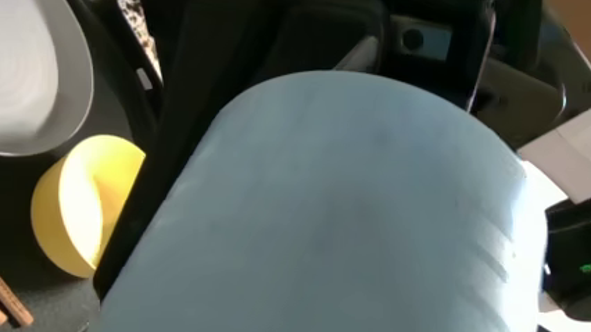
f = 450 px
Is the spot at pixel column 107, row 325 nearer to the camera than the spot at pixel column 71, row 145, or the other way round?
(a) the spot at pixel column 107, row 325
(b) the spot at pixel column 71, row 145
a
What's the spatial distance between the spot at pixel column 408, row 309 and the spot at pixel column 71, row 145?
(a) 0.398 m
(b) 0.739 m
a
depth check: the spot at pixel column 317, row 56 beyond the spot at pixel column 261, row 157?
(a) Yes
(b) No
a
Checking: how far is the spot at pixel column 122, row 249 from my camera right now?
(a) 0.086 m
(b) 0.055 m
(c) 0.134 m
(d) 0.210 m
a
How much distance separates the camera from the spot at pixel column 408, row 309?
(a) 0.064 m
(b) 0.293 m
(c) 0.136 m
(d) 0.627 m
a
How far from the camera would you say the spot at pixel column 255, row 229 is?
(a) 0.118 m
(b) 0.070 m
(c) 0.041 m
b
